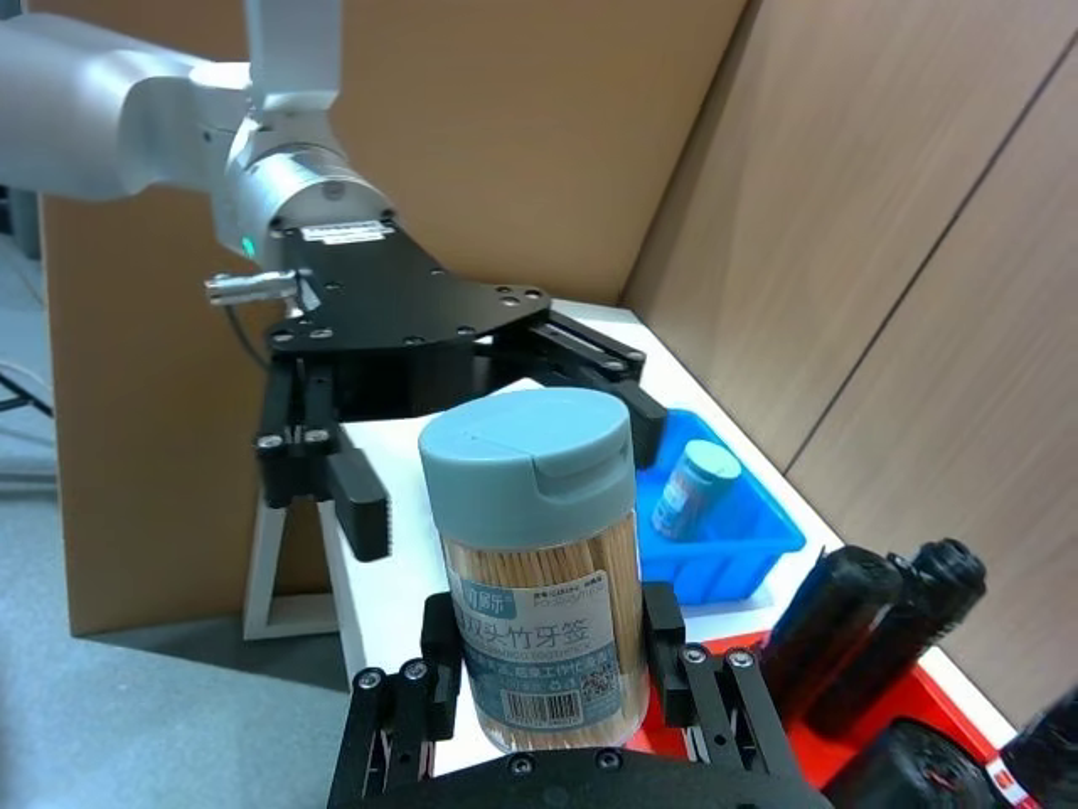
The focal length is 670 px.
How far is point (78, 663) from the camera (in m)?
0.931
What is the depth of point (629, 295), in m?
1.000
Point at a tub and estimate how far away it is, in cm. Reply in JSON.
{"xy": [531, 575], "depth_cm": 12.7}
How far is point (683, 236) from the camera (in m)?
0.896
